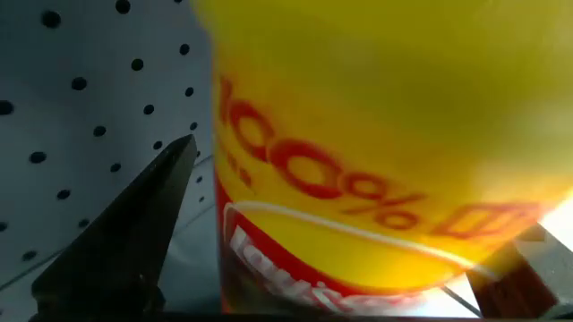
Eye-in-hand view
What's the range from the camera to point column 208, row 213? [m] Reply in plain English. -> 0.227 metres.
